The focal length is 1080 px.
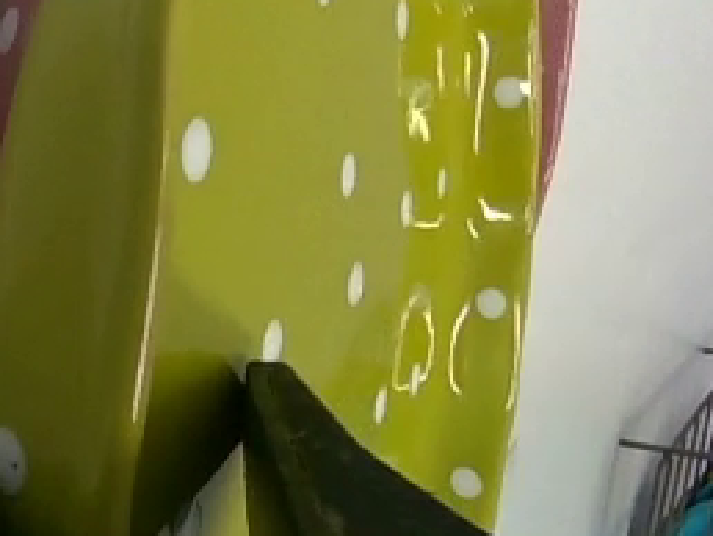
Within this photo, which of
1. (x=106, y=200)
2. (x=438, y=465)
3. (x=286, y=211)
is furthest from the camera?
(x=438, y=465)

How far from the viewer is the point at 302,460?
0.105 metres

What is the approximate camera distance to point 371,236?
20.4 cm

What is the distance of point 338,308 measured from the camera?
0.189 m

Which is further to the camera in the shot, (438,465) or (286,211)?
(438,465)

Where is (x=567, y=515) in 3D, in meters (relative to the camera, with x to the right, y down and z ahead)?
(0.093, 0.111, 0.508)

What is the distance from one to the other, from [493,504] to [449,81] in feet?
0.313

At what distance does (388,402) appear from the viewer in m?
0.227

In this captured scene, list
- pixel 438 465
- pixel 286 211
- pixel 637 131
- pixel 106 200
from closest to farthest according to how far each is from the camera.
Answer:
pixel 106 200
pixel 286 211
pixel 438 465
pixel 637 131

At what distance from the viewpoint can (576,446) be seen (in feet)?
1.611

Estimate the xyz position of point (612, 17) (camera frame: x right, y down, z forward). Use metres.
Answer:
(0.089, -0.089, 0.402)

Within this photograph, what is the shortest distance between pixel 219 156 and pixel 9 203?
0.040m

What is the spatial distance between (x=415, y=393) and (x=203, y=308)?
11.1cm

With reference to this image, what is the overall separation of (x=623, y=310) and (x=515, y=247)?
273 mm

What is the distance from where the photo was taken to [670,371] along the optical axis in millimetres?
642

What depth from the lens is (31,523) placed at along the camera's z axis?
0.327ft

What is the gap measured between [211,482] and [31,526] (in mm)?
40

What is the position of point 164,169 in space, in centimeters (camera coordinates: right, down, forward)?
(-1.7, -0.9, 9.5)

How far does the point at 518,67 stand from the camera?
24.0cm

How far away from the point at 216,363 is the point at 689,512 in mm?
548

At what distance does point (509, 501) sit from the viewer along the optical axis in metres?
0.423
